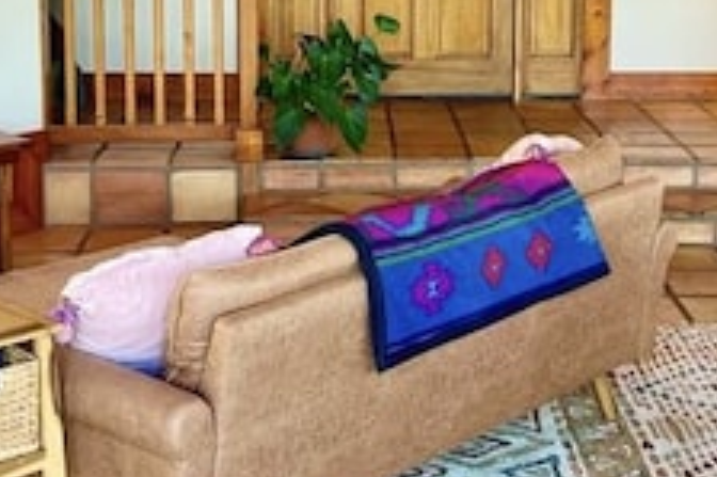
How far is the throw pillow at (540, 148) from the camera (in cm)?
380.3
